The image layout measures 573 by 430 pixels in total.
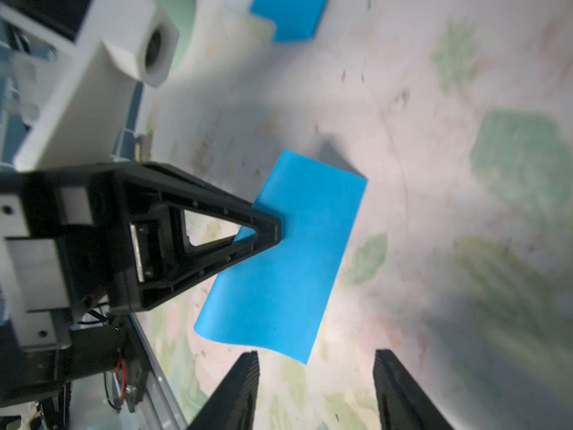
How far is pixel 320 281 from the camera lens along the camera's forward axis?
0.143 meters

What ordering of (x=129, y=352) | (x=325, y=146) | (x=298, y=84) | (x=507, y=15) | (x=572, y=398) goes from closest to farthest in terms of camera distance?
1. (x=572, y=398)
2. (x=507, y=15)
3. (x=325, y=146)
4. (x=298, y=84)
5. (x=129, y=352)

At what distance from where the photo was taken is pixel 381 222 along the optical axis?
0.425 ft

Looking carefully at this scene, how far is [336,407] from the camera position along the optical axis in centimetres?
13.5

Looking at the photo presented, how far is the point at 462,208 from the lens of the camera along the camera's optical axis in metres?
0.103

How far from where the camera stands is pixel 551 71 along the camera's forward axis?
0.287 ft

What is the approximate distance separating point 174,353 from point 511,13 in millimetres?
375

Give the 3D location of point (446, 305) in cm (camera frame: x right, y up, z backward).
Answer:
(7.3, -3.9, -10.3)

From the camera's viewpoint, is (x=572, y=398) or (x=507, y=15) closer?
(x=572, y=398)

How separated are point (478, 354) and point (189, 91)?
0.391 metres

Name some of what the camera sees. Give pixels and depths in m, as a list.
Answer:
- paper [289, 260]: 0.143 m

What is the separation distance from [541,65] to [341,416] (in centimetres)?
18.4

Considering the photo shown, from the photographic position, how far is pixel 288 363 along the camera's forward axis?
0.538 ft

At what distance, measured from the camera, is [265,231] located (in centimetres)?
12.8

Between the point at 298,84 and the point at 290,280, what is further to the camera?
the point at 298,84

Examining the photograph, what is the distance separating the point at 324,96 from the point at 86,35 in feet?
0.410

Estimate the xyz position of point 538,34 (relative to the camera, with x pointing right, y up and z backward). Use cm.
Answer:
(10.4, 7.0, -9.2)

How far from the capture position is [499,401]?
0.280 ft
